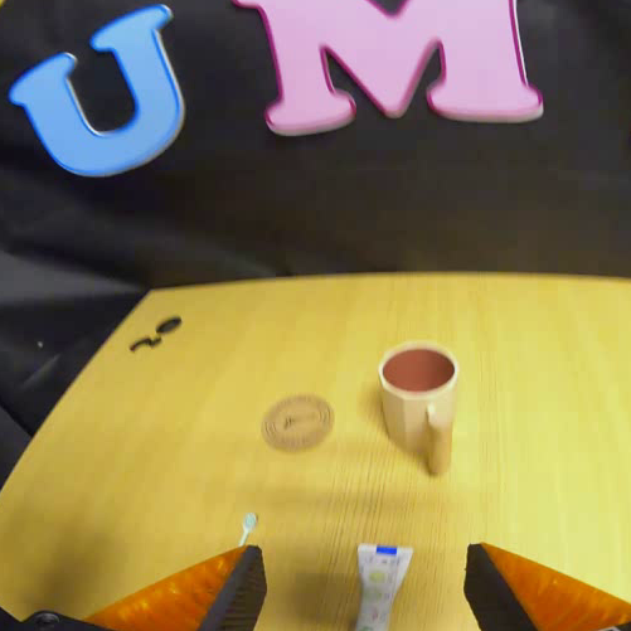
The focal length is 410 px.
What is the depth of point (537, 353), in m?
0.512
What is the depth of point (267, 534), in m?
0.378
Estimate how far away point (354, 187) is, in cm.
53.5
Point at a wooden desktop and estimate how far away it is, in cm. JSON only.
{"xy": [583, 500], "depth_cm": 34.3}
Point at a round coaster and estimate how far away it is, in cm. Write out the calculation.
Location: (296, 421)
Edges: (262, 423), (333, 423)
Span in pixels = 333 - 262 = 71 px
Physical span: about 9.2 cm
Distance = focal length * physical span / span in pixels = 410 * 9.2 / 71 = 53.1 cm
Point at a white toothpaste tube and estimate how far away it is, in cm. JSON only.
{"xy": [375, 617], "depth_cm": 28.3}
